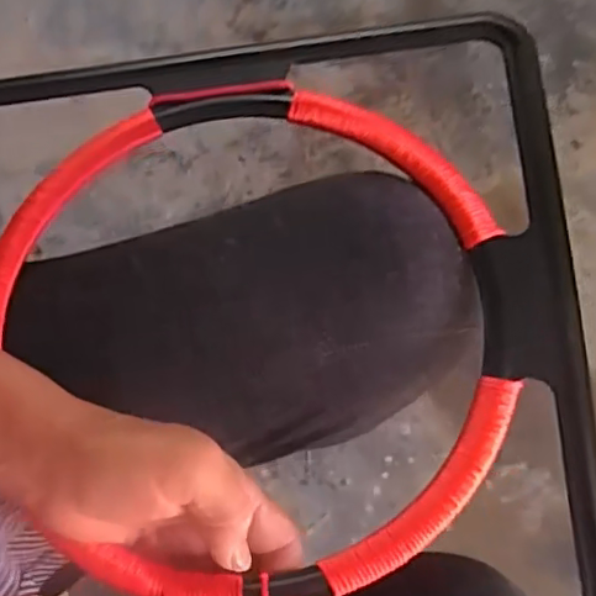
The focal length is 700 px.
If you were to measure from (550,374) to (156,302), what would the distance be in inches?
7.44

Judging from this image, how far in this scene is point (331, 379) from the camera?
35.6 cm

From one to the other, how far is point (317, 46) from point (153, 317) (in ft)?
0.585

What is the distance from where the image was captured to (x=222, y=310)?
13.24 inches

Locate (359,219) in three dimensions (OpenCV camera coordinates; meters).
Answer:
(0.027, -0.034, 0.361)

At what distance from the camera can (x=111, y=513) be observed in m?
0.274

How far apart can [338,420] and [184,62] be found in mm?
218

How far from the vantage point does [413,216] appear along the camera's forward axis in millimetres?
364

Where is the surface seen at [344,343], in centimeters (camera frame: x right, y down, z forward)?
(2.1, 2.5, 34.8)

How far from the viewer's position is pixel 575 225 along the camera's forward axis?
0.943 metres

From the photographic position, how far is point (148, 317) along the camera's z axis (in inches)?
13.30

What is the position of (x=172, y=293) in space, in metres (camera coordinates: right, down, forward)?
(-0.063, 0.000, 0.344)

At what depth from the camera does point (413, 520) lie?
317 mm

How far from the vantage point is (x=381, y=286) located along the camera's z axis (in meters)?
0.349

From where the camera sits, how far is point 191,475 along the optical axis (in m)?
0.269

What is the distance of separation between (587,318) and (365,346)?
2.077 feet
